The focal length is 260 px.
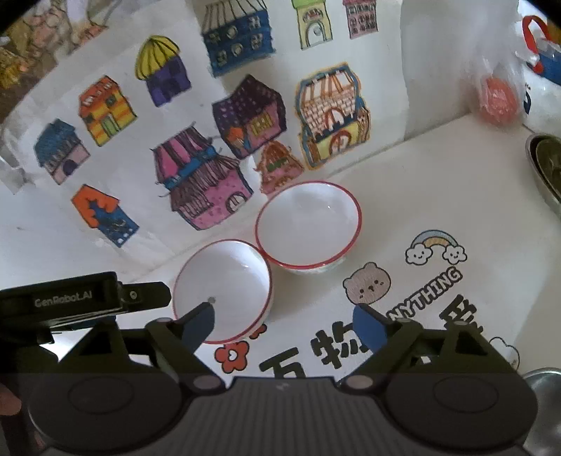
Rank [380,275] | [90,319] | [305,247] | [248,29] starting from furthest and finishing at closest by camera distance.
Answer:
[305,247] > [380,275] > [248,29] > [90,319]

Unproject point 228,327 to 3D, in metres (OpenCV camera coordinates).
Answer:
(-0.046, 0.070, 0.205)

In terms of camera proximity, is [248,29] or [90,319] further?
[248,29]

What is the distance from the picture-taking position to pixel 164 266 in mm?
273

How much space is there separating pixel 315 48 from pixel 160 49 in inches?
4.92

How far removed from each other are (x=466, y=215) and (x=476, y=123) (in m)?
0.184

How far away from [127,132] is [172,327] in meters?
0.160

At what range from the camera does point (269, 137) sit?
221 millimetres

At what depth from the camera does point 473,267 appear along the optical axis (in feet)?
0.588

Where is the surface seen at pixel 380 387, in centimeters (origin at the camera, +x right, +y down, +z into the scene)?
(2.3, 3.5, 5.3)

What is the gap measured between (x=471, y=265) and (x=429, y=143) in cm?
16.9

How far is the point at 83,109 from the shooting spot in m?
0.130

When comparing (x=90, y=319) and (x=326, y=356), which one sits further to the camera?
(x=326, y=356)

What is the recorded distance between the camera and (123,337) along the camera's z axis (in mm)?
75

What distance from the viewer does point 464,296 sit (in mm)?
170

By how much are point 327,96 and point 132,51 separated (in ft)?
0.566

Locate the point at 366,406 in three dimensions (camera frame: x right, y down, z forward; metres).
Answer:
(0.018, 0.035, 0.046)

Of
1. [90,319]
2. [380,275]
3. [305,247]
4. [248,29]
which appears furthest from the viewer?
[305,247]

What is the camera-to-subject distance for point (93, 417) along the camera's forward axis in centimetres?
3.3

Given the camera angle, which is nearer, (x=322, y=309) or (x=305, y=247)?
(x=322, y=309)

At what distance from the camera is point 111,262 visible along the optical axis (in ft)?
0.800

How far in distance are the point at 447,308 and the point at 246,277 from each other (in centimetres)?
17.3

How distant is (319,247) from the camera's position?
0.758ft
